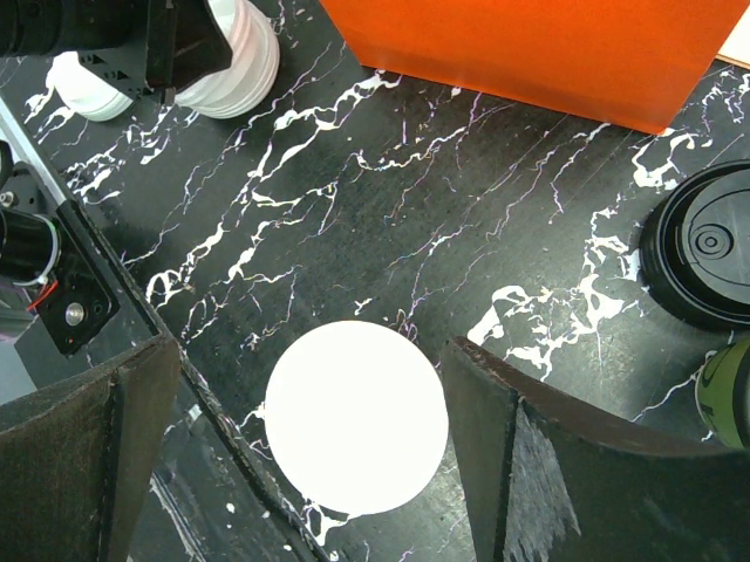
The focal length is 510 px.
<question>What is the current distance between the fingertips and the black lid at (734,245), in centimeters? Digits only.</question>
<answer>23.7</answer>
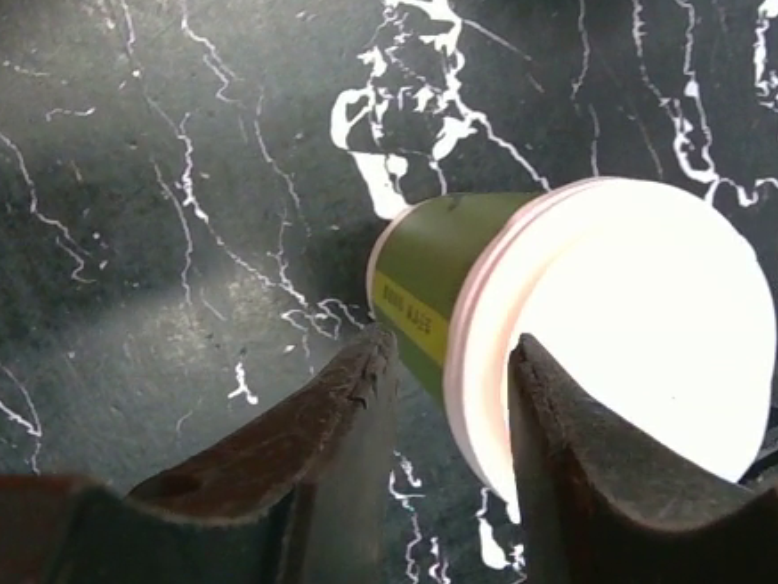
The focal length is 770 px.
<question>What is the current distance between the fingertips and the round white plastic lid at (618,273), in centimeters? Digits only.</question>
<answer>4.9</answer>
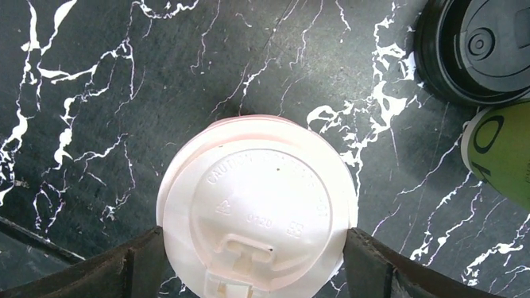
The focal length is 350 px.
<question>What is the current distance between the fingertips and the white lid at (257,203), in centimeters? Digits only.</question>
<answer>1.7</answer>
